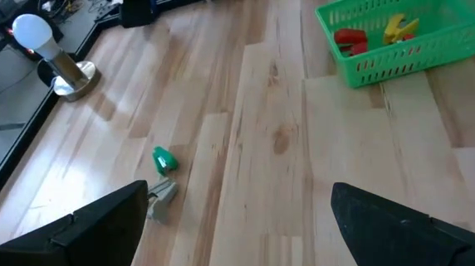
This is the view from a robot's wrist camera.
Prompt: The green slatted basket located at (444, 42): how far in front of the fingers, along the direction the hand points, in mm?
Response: 194 mm

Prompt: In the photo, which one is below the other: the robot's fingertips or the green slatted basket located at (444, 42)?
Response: the robot's fingertips

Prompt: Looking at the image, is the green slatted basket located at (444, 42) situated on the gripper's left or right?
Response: right

